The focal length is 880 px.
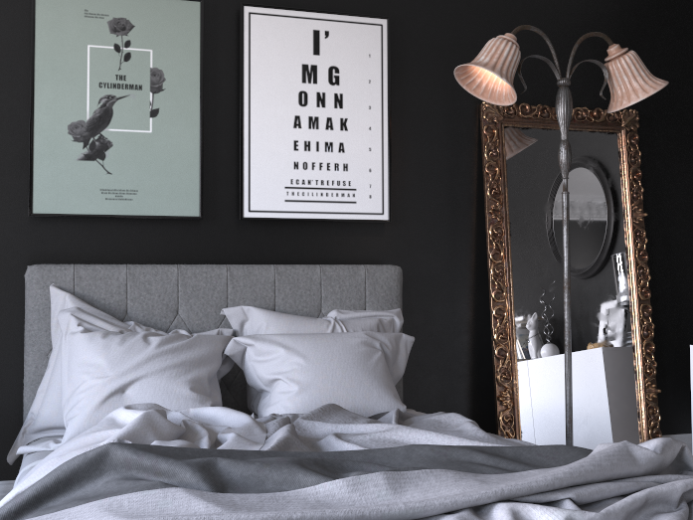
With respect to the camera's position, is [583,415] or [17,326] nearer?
[17,326]

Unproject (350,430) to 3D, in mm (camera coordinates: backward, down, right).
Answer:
(-3015, 578, 14)

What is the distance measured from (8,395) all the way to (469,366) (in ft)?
7.54

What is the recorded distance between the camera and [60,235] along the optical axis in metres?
4.10

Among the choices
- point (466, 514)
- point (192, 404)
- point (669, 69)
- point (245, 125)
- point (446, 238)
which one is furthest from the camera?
point (669, 69)

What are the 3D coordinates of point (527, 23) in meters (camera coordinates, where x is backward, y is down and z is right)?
(-4.88, -1.32, 1.01)

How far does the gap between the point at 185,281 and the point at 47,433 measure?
0.91 m

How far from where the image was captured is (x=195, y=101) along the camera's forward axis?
4.25 meters

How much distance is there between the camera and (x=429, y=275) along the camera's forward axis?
4659 mm

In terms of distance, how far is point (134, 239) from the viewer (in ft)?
13.8

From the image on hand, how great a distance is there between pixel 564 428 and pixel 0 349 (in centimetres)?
284

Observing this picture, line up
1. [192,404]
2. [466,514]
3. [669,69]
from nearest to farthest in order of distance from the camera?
[466,514], [192,404], [669,69]

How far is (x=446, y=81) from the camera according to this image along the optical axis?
472cm

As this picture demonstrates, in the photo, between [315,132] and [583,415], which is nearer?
[315,132]

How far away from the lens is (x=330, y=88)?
14.6 ft

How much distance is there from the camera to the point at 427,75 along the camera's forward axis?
468 cm

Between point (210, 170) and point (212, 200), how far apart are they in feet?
0.48

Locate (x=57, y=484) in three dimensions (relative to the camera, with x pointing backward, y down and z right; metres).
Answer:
(-2.15, 0.54, -0.70)

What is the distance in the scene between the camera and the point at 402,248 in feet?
15.1

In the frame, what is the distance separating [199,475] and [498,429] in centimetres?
270

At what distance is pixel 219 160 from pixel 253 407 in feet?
4.00

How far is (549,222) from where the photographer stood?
4.79 m
